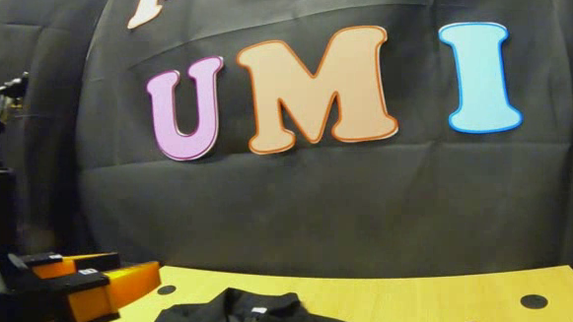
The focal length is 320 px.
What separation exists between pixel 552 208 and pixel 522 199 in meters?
0.086

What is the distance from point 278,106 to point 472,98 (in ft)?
1.460

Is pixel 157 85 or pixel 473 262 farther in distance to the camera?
pixel 157 85

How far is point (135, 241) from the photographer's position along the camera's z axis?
0.986m

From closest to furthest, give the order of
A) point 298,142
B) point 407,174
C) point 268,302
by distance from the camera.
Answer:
point 268,302 < point 407,174 < point 298,142

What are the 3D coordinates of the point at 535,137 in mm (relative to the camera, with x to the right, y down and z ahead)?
(531, -88, 565)

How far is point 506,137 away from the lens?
591 millimetres

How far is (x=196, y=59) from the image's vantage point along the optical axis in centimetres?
87.2

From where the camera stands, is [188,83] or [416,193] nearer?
[416,193]

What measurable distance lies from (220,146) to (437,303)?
66.6cm

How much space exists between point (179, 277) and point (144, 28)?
0.906 meters

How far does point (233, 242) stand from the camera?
0.849 meters

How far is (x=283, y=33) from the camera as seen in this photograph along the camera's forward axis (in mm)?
780

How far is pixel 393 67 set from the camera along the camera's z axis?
0.684 meters

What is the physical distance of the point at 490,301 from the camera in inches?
18.14

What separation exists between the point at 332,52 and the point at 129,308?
83.7 centimetres

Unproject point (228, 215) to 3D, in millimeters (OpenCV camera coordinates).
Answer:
(-158, 154, 850)

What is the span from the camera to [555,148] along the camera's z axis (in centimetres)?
54.5

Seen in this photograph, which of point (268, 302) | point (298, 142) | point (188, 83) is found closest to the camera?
point (268, 302)

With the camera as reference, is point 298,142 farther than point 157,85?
No

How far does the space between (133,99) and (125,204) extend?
37.5 centimetres

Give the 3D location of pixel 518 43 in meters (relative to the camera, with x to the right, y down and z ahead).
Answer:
(0.494, -0.347, 0.574)

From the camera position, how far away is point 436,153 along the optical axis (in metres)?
0.653
